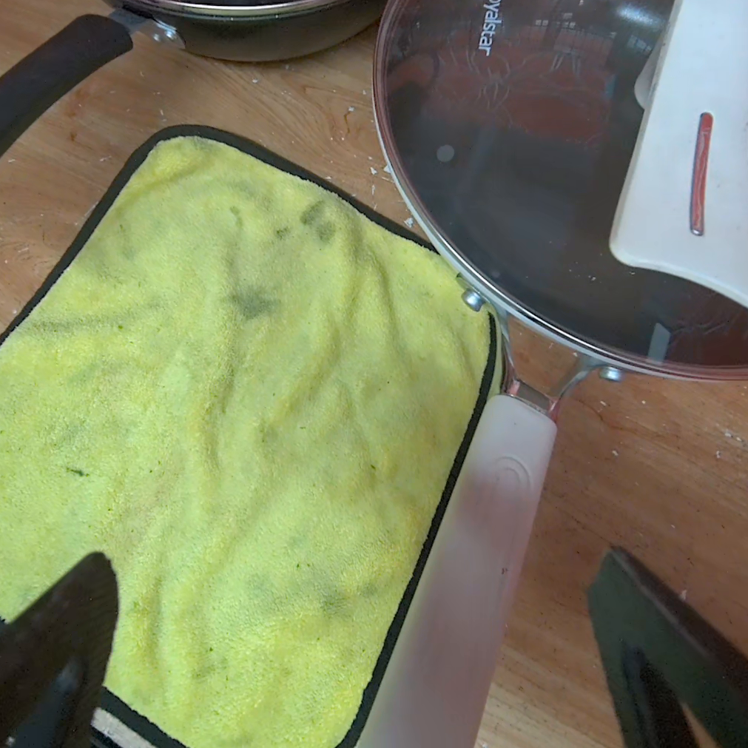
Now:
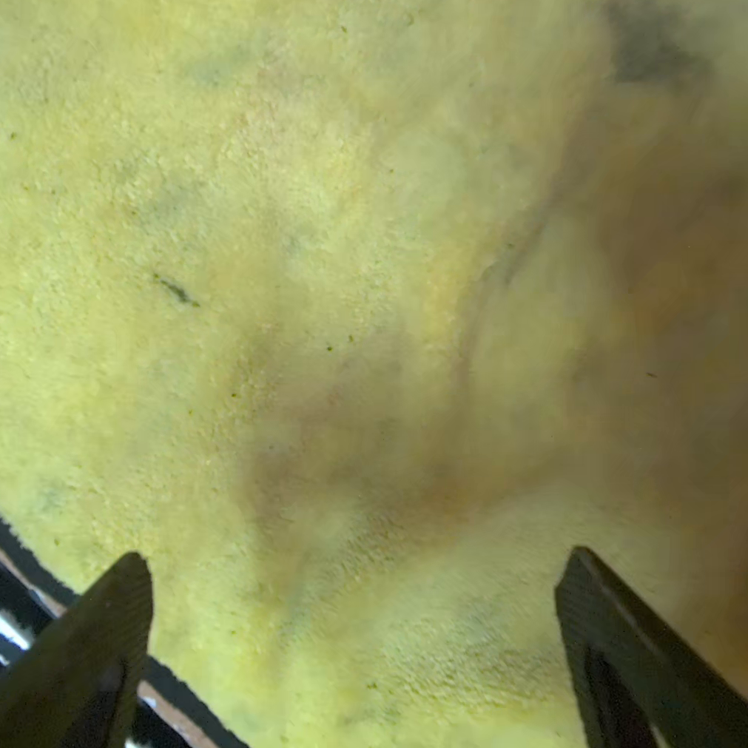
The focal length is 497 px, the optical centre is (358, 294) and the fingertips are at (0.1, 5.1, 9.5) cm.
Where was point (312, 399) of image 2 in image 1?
[147, 498]
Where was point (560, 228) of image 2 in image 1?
[240, 381]
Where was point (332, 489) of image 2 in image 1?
[164, 539]
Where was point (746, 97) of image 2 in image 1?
[298, 306]
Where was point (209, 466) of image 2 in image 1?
[102, 551]
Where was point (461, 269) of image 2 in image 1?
[196, 412]
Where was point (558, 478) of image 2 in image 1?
[274, 491]
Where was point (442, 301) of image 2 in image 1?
[192, 429]
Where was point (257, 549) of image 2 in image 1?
[131, 584]
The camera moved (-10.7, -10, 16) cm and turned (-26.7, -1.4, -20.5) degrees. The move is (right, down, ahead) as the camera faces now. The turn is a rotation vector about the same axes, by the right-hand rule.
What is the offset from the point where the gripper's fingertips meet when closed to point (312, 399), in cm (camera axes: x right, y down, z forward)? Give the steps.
In image 1: (147, 498)
Lens distortion: small, but non-square pixels can throw off triangulation
Estimated depth ~ 13.3 cm
Right of the camera ~ -1.2 cm
Down from the camera ~ 2.6 cm
Offset = (right, down, depth) - fingertips = (-1.2, 2.6, 13.3) - (0.1, 5.1, 9.5) = (-1.3, -2.5, 3.8) cm
Is that point where the fingertips would close? no
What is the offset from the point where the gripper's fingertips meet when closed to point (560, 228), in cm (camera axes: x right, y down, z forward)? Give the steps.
In image 1: (240, 381)
Lens distortion: small
With the camera's turn undone = (240, 381) rotated by (26.7, 1.4, 20.5) degrees = (266, 102)
Parallax in x = 266 - 560 = -294 px
Pixels from centre = 266 - 358 = -92 px
Depth = (focal length * move right - pixels from centre * move ahead) / parallax = (497 * (-10.7) - (-92) * 16) / (-294) = (-5317.9 - (-1472)) / (-294) = -3845.9 / (-294) = 13.1 cm
Right of the camera = (x - centre x) * depth / focal length = (560 - 358) * 13.1 / 497 = 5.3 cm
Down from the camera = (y - centre y) * depth / focal length = (228 - 294) * 13.1 / 497 = -1.7 cm
Offset = (right, down, depth) - fingertips = (5.3, -1.7, 13.1) - (0.1, 5.1, 9.5) = (5.2, -6.8, 3.6) cm
Is that point where the fingertips would close? no
